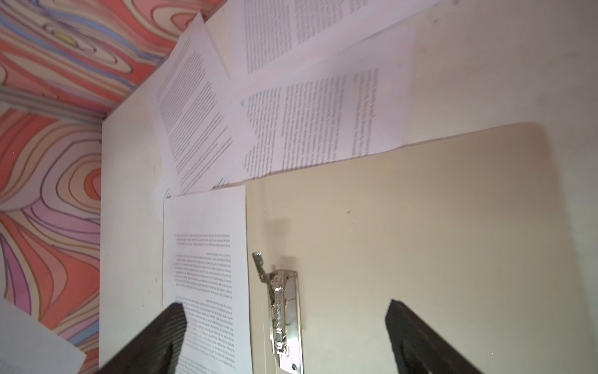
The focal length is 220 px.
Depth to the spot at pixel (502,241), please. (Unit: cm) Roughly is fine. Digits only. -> 17
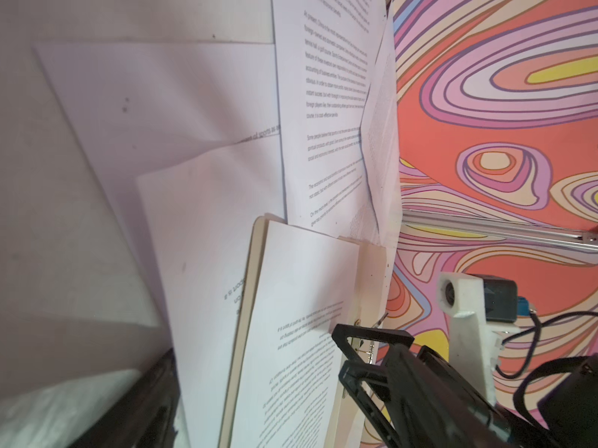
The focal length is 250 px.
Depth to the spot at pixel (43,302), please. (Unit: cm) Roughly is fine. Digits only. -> 6
